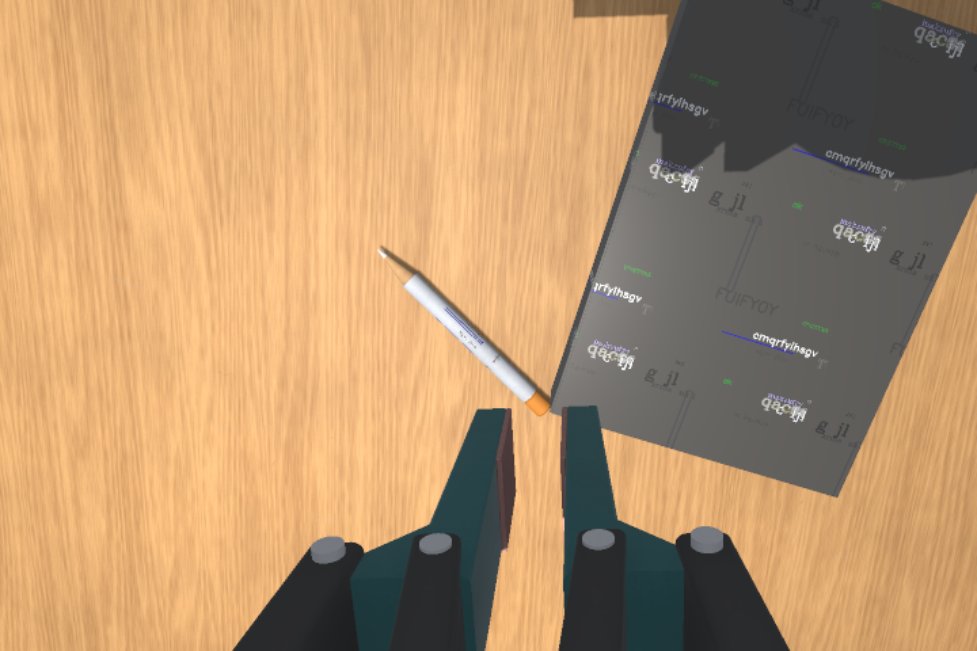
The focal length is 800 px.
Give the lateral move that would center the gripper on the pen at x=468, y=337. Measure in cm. left: 4.4 cm
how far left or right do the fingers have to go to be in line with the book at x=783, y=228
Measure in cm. right: 10.0 cm
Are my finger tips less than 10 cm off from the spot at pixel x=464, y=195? no
